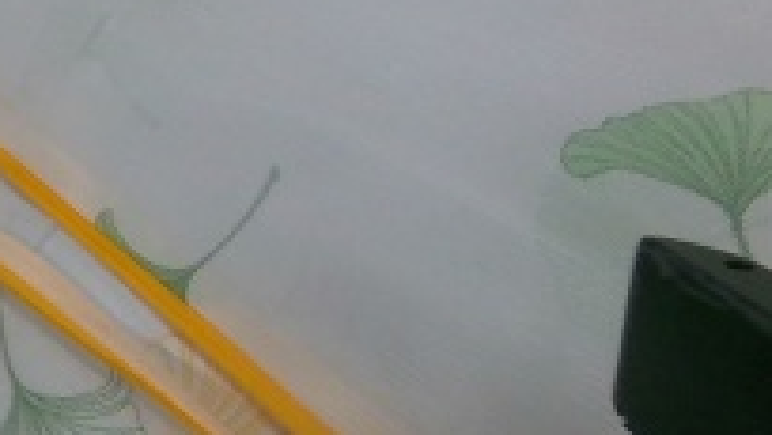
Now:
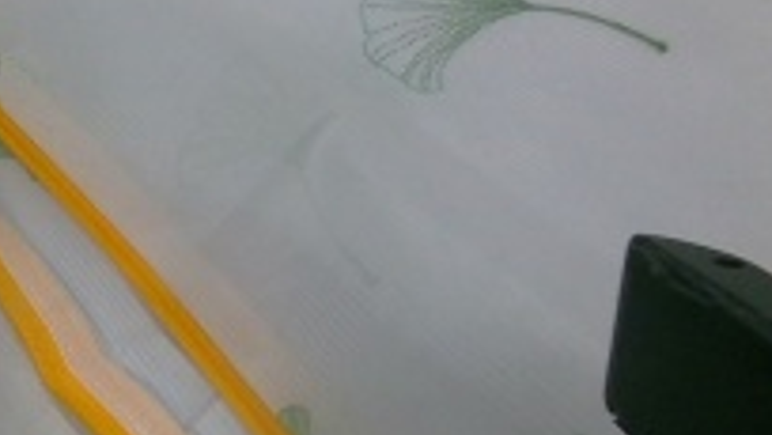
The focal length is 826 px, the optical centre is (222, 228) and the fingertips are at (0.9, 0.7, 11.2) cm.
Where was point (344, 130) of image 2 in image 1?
[138, 33]
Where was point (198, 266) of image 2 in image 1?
[34, 139]
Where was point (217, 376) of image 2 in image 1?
[53, 210]
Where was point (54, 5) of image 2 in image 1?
out of view
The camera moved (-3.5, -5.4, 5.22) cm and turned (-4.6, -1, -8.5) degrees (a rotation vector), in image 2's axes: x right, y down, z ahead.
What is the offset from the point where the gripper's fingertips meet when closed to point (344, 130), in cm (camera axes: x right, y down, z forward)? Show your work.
Same point in image 1: (138, 33)
Lens distortion: small
Corrected for the turn = (138, 33) rotated by (4.6, 1, 8.5) degrees = (186, -48)
Parallax in y = -48 - 130 = -178 px
Pixels from centre = -48 - 228 = -276 px
Depth = (focal length · move down - pixels from centre · move ahead) / parallax = (826 · (-5.4) - (-276) · 5.22) / (-178) = (-4460.4 - (-1440.72)) / (-178) = -3019.68 / (-178) = 17.0 cm
Right of the camera = (x - centre x) · depth / focal length = (344 - 222) · 17.0 / 826 = 2.5 cm
Down from the camera = (y - centre y) · depth / focal length = (130 - 228) · 17.0 / 826 = -2.0 cm
From the fingertips = (right, down, depth) - fingertips = (2.5, -2.0, 17.0) - (0.9, 0.7, 11.2) = (1.6, -2.7, 5.8) cm
Is that point where the fingertips would close? no
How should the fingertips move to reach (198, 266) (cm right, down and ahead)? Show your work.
Same point in image 1: (34, 139)
Lens distortion: small
Corrected for the turn = (34, 139) rotated by (4.6, 1, 8.5) degrees = (67, 46)
Parallax in y = 46 - 266 = -220 px
Pixels from centre = 46 - 228 = -182 px
Depth = (focal length · move down - pixels from centre · move ahead) / parallax = (826 · (-5.4) - (-182) · 5.22) / (-220) = (-4460.4 - (-950.04)) / (-220) = -3510.36 / (-220) = 16.0 cm
Right of the camera = (x - centre x) · depth / focal length = (198 - 222) · 16.0 / 826 = -0.5 cm
Down from the camera = (y - centre y) · depth / focal length = (266 - 228) · 16.0 / 826 = 0.7 cm
From the fingertips = (right, down, depth) - fingertips = (-0.5, 0.7, 16.0) - (0.9, 0.7, 11.2) = (-1.4, 0.0, 4.8) cm
Is that point where the fingertips would close? no
